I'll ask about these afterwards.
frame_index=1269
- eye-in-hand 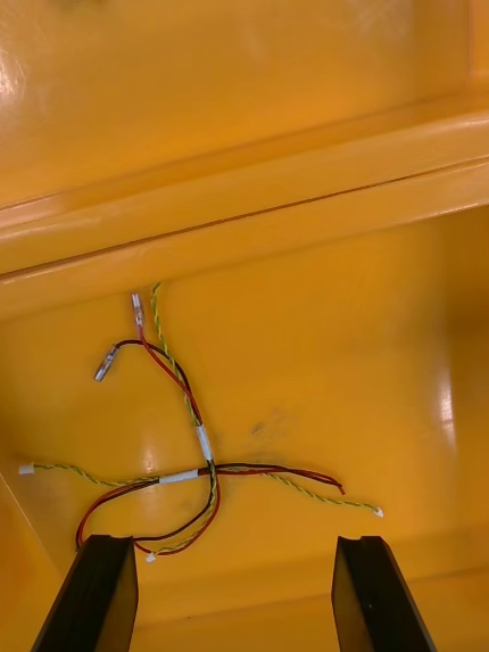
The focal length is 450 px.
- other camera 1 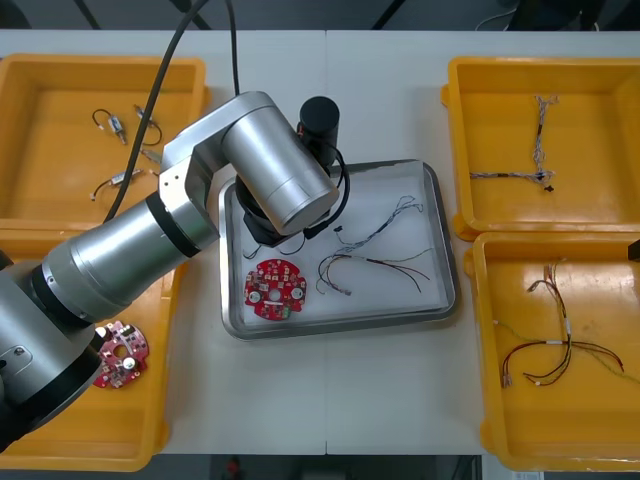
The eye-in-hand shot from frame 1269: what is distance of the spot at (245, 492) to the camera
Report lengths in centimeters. 27.7 centimeters
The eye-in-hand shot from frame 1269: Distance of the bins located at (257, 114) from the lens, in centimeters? 19.6 centimeters
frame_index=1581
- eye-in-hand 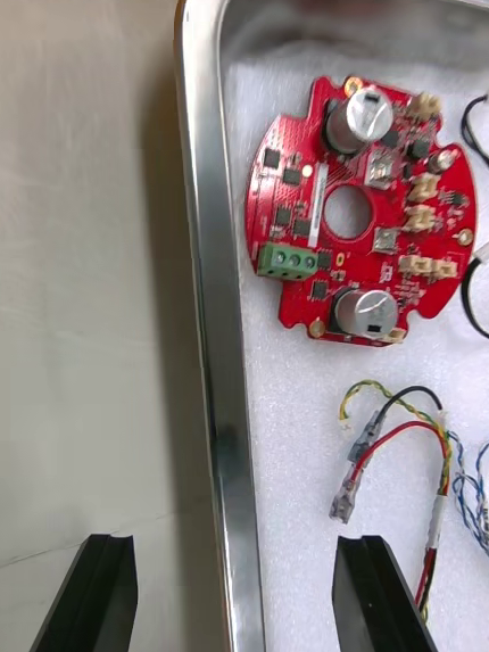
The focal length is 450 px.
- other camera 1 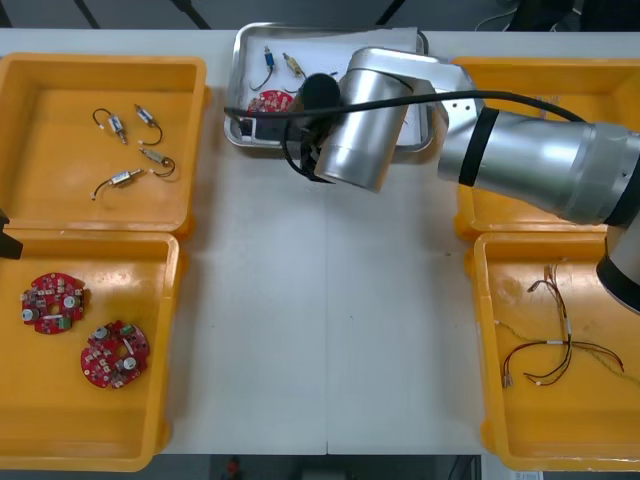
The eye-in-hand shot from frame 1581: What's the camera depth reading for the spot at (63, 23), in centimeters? 12.4 centimeters
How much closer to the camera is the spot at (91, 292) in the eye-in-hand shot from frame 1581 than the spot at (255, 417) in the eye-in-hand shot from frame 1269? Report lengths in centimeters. 12.2 centimeters
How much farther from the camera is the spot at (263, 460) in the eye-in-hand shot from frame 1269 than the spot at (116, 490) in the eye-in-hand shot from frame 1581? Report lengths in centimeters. 12.4 centimeters
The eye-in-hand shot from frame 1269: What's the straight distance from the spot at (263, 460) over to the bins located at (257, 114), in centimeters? 18.7 centimeters
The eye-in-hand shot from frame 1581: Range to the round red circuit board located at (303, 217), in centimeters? 14.8 centimeters
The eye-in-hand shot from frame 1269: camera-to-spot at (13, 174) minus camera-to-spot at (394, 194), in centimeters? 5.3 centimeters
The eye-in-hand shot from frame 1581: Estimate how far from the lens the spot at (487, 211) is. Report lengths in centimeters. 19.4 centimeters
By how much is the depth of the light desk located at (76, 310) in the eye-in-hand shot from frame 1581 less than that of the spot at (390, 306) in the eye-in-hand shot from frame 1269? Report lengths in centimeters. 10.0 centimeters
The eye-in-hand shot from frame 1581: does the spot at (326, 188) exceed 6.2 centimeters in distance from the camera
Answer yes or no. Yes
